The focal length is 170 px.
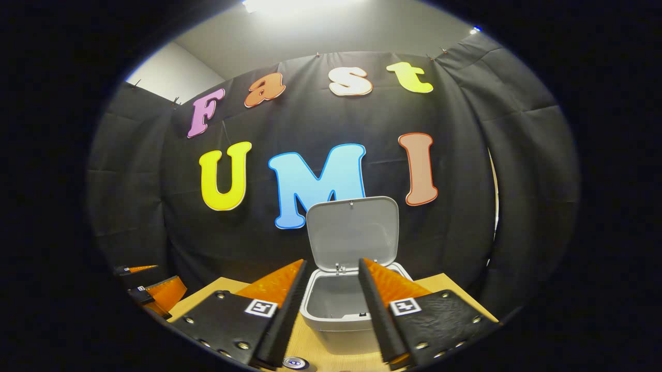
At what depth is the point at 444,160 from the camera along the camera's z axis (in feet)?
1.71

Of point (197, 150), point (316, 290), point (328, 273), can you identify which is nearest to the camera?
point (316, 290)

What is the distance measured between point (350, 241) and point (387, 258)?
10.0cm

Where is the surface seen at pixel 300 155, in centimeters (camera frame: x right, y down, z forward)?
(-10.9, -13.9, 54.6)

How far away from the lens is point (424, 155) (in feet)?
1.71

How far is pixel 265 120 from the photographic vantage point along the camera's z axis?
0.57 meters

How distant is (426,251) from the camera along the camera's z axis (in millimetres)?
536

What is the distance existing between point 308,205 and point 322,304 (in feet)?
1.14

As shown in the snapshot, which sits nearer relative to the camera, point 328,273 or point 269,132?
point 328,273

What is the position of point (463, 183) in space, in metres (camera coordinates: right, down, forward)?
(0.525, -0.035, 0.505)

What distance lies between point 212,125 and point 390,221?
2.879ft

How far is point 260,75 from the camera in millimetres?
600

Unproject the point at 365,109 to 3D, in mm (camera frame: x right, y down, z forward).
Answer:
(126, -348, 544)

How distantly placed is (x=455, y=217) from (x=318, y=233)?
56.1 cm

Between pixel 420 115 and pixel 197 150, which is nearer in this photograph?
pixel 420 115

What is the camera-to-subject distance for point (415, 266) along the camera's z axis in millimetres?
540

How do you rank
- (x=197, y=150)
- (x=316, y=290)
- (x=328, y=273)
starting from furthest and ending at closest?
(x=197, y=150), (x=328, y=273), (x=316, y=290)

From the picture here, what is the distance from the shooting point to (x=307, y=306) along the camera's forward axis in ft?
0.68

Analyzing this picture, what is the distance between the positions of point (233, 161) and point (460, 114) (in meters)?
0.99

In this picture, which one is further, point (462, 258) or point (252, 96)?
point (252, 96)

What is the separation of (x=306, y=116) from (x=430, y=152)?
491mm

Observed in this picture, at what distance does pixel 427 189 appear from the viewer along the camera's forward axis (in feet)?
1.72

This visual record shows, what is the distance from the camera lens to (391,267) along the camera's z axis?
1.040 ft
